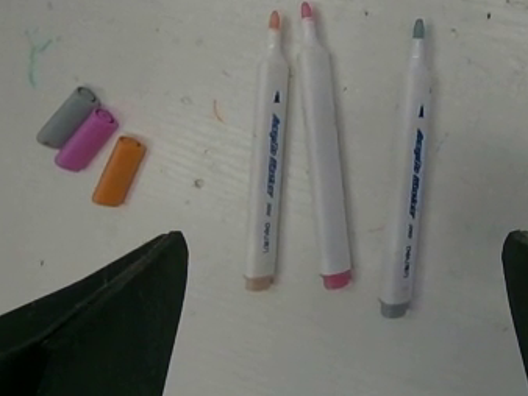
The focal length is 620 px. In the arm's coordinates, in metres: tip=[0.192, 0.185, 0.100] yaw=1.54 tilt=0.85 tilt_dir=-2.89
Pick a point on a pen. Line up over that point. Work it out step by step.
Pen: pixel (416, 113)
Going straight down, the gripper lands at: (418, 178)
Offset right in the picture ≈ -0.001 m
Offset up in the picture ≈ 0.025 m
Picture right, in the arm's axes = (cos(yaw), sin(yaw)) = (cos(1.54), sin(1.54)) = (0.031, 1.000)
Picture up, in the arm's axes = (-sin(yaw), cos(yaw)) = (-1.000, 0.031)
Move = offset right * picture right + offset up * picture up = -0.001 * (0.031, 1.000) + 0.025 * (-1.000, 0.031) = (-0.025, 0.000) m
Target = tip + move = (0.192, 0.185) + (-0.025, 0.000) = (0.167, 0.185) m
Length of the move = sqrt((-0.025)^2 + 0.000^2) = 0.025 m
Lined up before moving (within 0.02 m)? 0.025 >= 0.02, so no
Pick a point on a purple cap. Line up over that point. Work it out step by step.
Purple cap: pixel (99, 128)
Going straight down, the gripper lands at: (418, 178)
Offset right in the picture ≈ -0.140 m
Offset up in the picture ≈ 0.018 m
Picture right, in the arm's axes = (cos(yaw), sin(yaw)) = (cos(1.54), sin(1.54)) = (0.031, 1.000)
Picture up, in the arm's axes = (-sin(yaw), cos(yaw)) = (-1.000, 0.031)
Move = offset right * picture right + offset up * picture up = -0.140 * (0.031, 1.000) + 0.018 * (-1.000, 0.031) = (-0.022, -0.139) m
Target = tip + move = (0.192, 0.185) + (-0.022, -0.139) = (0.170, 0.046) m
Length of the move = sqrt((-0.022)^2 + (-0.139)^2) = 0.141 m
Lined up before moving (within 0.02 m)? 0.141 >= 0.02, so no
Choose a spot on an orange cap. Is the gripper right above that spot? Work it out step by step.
Orange cap: pixel (127, 153)
Going straight down, the gripper lands at: (418, 178)
Offset right in the picture ≈ -0.124 m
Offset up in the picture ≈ 0.007 m
Picture right, in the arm's axes = (cos(yaw), sin(yaw)) = (cos(1.54), sin(1.54)) = (0.031, 1.000)
Picture up, in the arm's axes = (-sin(yaw), cos(yaw)) = (-1.000, 0.031)
Move = offset right * picture right + offset up * picture up = -0.124 * (0.031, 1.000) + 0.007 * (-1.000, 0.031) = (-0.011, -0.124) m
Target = tip + move = (0.192, 0.185) + (-0.011, -0.124) = (0.181, 0.061) m
Length of the move = sqrt((-0.011)^2 + (-0.124)^2) = 0.124 m
Lined up (within 0.02 m)? 0.124 >= 0.02, so no
